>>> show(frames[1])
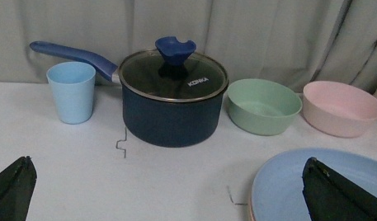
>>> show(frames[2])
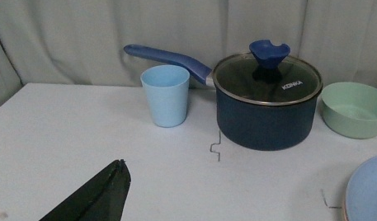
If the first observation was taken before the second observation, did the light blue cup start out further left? yes
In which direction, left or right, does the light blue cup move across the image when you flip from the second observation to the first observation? left
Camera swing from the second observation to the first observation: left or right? right
